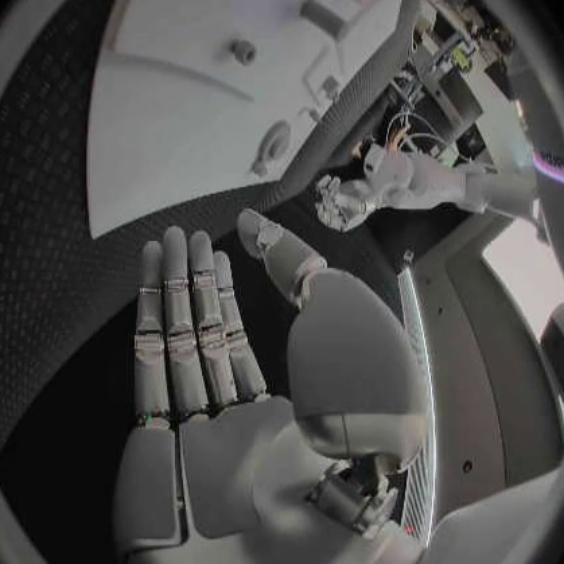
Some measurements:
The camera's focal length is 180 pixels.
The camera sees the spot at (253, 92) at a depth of 14.0 cm.
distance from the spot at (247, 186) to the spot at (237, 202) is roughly 3.4 cm
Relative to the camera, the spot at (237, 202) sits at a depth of 32.7 cm.
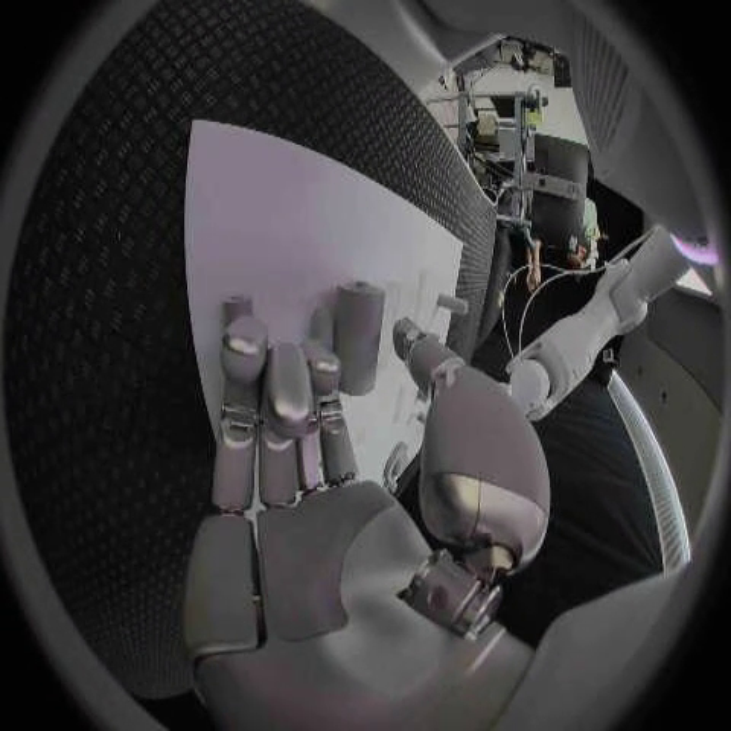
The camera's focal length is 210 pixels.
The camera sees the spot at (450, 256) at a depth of 29.0 cm.
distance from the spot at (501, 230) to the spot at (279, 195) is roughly 153.9 cm
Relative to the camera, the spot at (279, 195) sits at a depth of 9.5 cm.
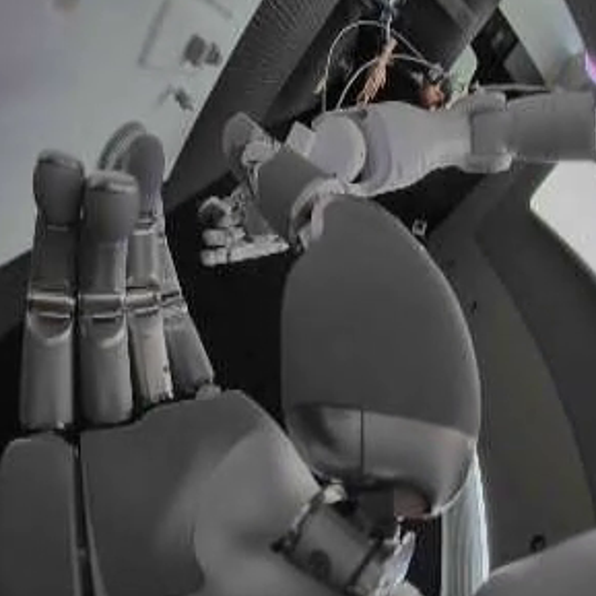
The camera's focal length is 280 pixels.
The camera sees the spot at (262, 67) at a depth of 43.4 cm.
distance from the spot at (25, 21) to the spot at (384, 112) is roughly 44.7 cm
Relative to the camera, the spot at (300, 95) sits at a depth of 144.9 cm.
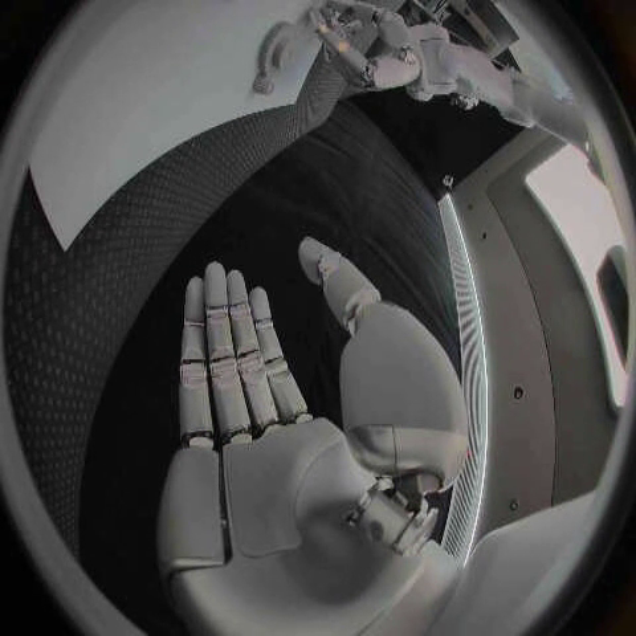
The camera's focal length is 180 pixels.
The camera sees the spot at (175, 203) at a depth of 14.1 cm.
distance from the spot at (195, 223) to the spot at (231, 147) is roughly 9.7 cm
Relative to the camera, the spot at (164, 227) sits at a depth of 14.7 cm.
